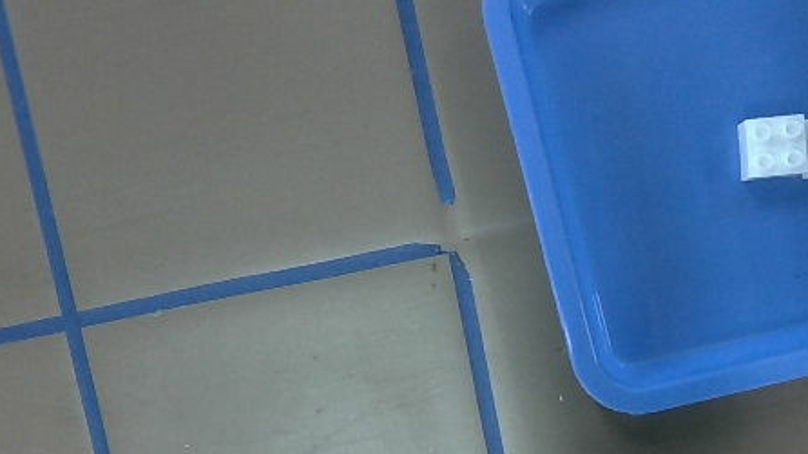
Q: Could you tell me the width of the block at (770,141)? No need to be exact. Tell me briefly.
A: The block at (770,141) has a width of 0.04 m.
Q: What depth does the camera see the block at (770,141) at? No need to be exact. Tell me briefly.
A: Seen from the camera, the block at (770,141) lies at a depth of 0.46 m.
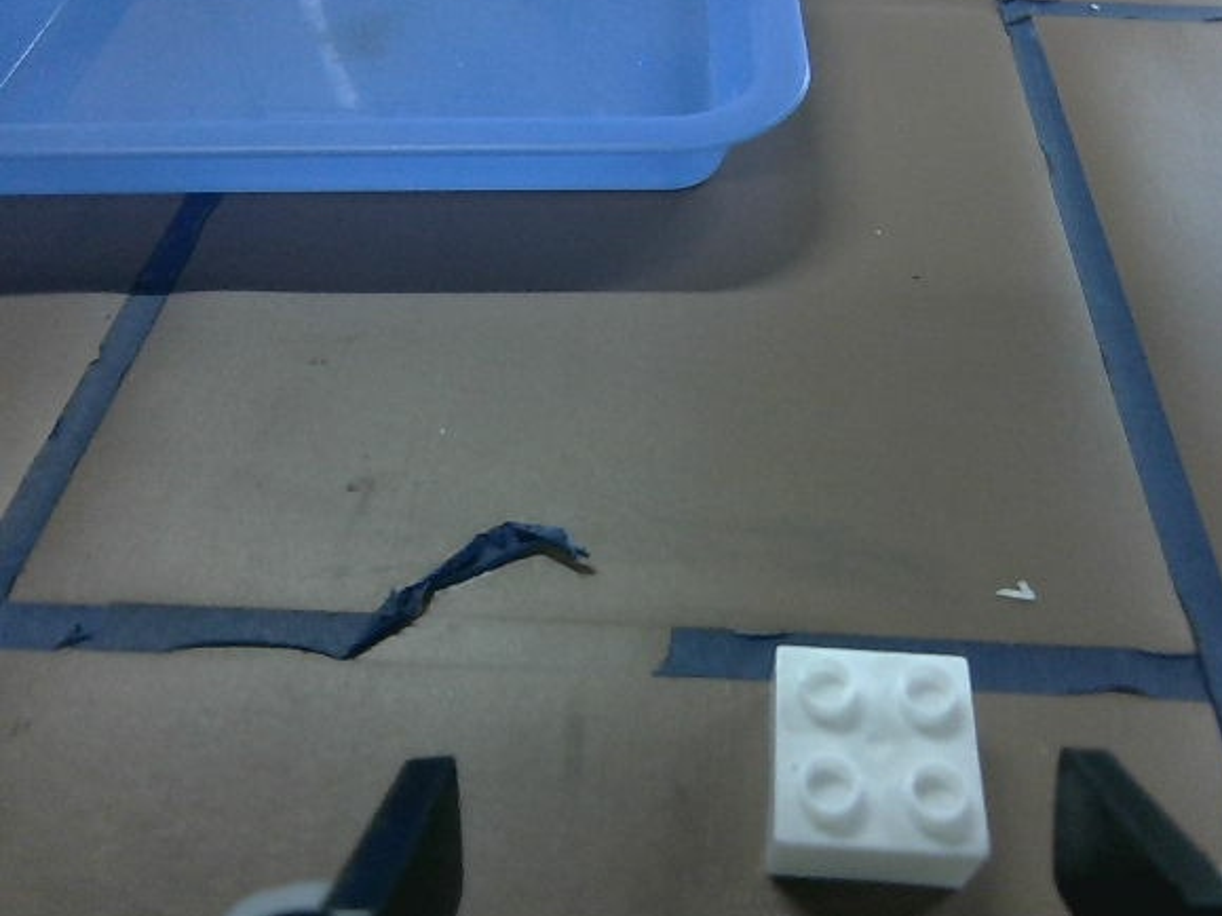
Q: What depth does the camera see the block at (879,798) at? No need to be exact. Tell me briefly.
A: Seen from the camera, the block at (879,798) lies at a depth of 0.15 m.
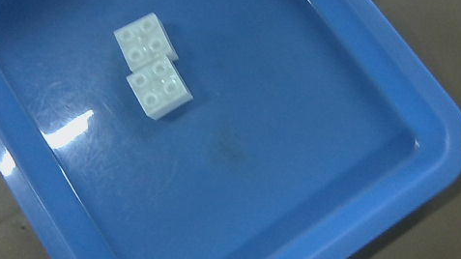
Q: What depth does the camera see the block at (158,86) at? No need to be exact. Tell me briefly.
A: Seen from the camera, the block at (158,86) lies at a depth of 0.31 m.
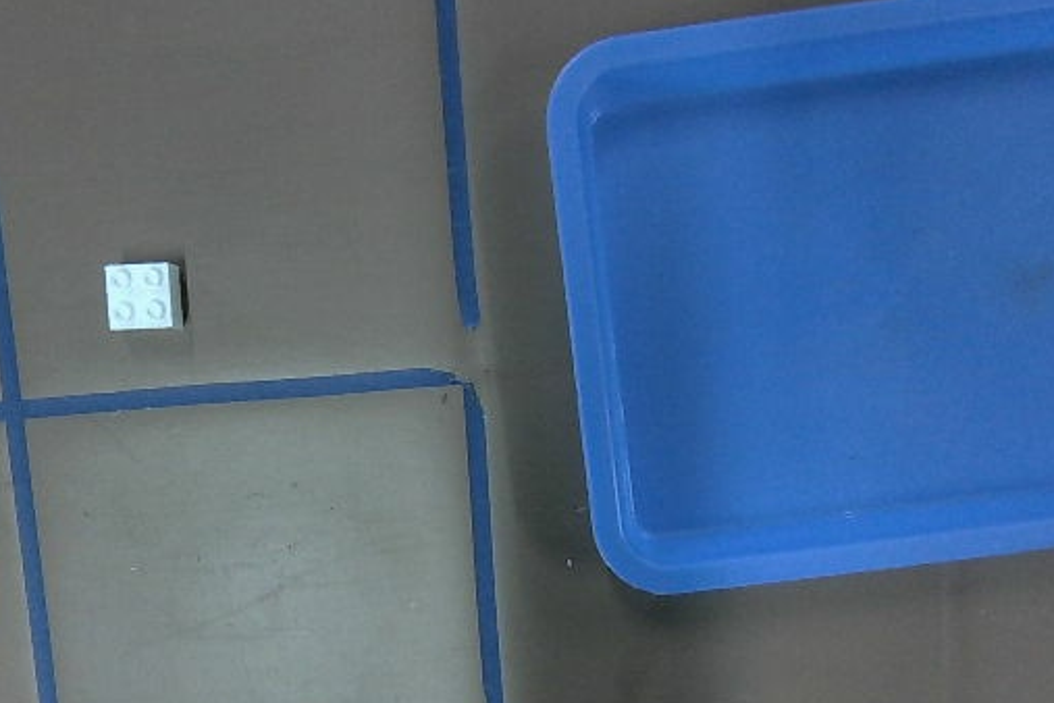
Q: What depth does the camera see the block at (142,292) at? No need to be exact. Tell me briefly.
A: Seen from the camera, the block at (142,292) lies at a depth of 0.49 m.
